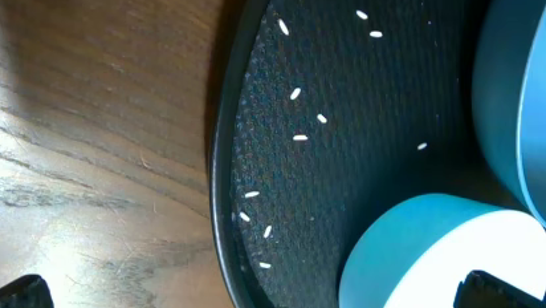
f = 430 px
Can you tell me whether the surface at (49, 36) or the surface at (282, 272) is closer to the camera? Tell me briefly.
The surface at (49, 36) is nearer the lens.
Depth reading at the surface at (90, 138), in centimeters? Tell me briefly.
16.2 centimetres or so.
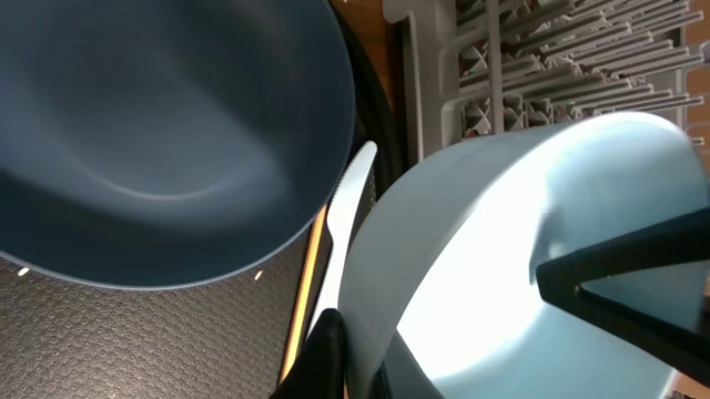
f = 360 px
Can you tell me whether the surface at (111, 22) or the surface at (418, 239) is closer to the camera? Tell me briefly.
The surface at (418, 239) is nearer the lens.
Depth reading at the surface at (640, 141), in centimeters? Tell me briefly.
9.6 centimetres or so.
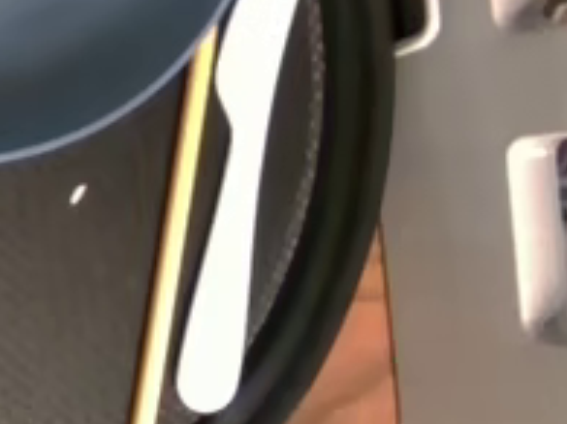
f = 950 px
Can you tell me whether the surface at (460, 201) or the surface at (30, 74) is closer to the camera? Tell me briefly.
The surface at (30, 74) is nearer the lens.
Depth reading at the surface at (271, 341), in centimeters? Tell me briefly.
32.8 centimetres or so.
